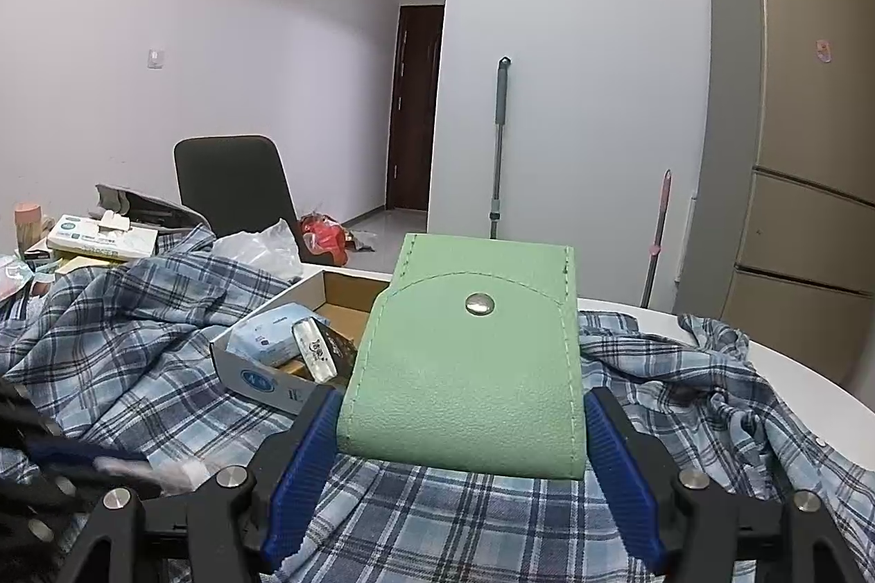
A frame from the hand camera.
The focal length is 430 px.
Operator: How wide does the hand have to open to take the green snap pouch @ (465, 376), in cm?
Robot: 6.9 centimetres
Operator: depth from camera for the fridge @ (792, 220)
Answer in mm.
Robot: 817 millimetres
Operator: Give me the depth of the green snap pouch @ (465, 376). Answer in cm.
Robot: 12.3 centimetres
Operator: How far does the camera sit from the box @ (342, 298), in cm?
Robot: 45.7 centimetres
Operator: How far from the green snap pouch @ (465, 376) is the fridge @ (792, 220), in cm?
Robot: 110.3 centimetres
